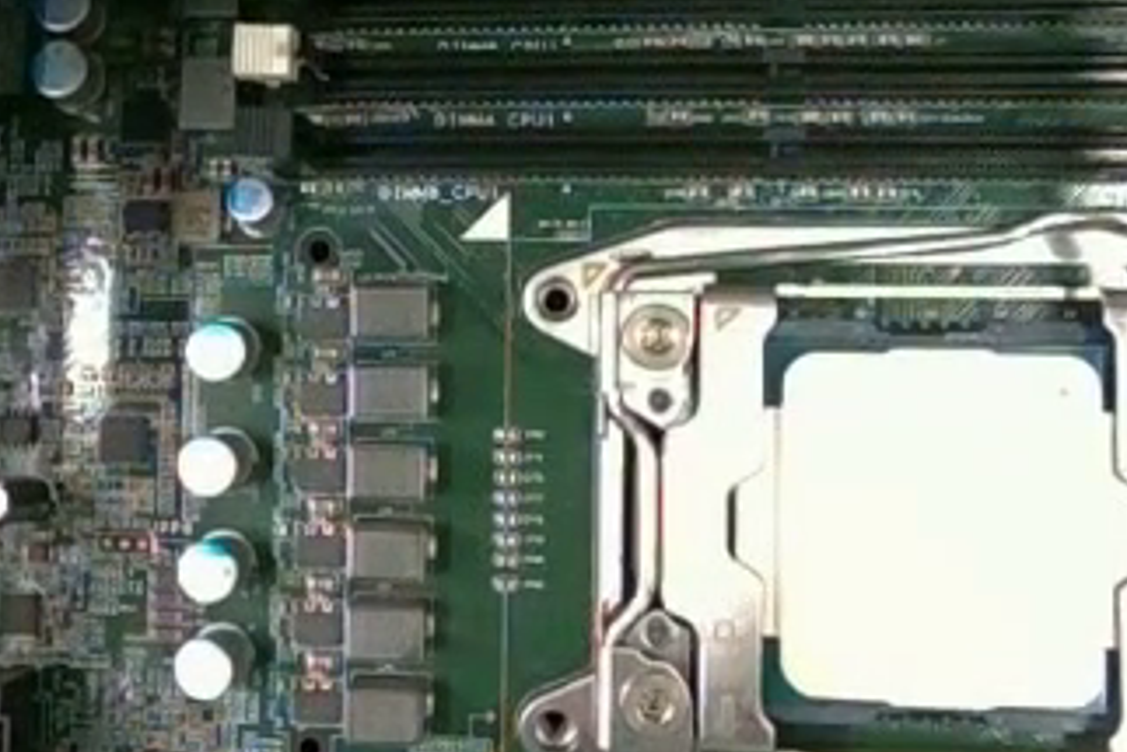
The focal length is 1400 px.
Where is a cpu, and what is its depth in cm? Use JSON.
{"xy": [946, 526], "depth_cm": 16.8}
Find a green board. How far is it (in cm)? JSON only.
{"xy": [103, 473], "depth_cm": 19.0}
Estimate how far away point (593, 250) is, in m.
0.183
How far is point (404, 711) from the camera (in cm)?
17.7
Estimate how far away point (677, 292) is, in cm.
17.8
